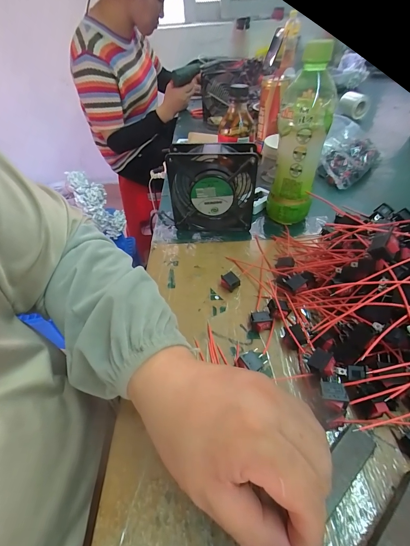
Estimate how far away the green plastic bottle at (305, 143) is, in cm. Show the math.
Opposite edges: (323, 40), (282, 225)
Physical span ≈ 26.5 cm
Apparent span = √((323 − 282)² + (225 − 40)²) = 189 px
Focal length ≈ 260 px
Distance = focal length × physical span / apparent span = 260 × 26.5 / 189 = 36.5 cm
